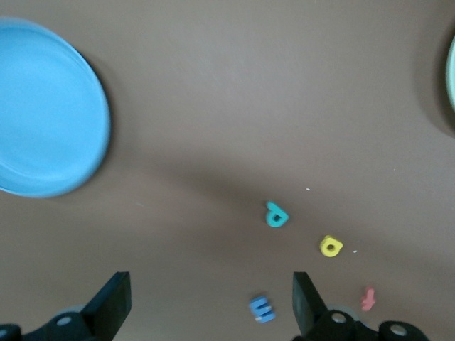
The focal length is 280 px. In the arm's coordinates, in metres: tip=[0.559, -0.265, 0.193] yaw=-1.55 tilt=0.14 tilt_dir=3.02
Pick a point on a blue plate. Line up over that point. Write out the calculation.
Blue plate: at (55, 123)
Where the gripper would land: (224, 186)
Error right in the image ≈ -0.207 m
Error up in the image ≈ 0.085 m
Image right, in the arm's axes = (cos(yaw), sin(yaw)) = (cos(-1.55), sin(-1.55)) = (0.021, -1.000)
Image up, in the arm's axes = (-sin(yaw), cos(yaw)) = (1.000, 0.021)
Move = error right · image right + error up · image up = -0.207 · (0.021, -1.000) + 0.085 · (1.000, 0.021) = (0.081, 0.209) m
New position = tip + move = (0.559, -0.265) + (0.081, 0.209) = (0.640, -0.056) m
Distance to move = √(0.081² + 0.209²) = 0.224 m
Lined up to begin with (within 0.02 m)? 0.224 ≥ 0.02, so no
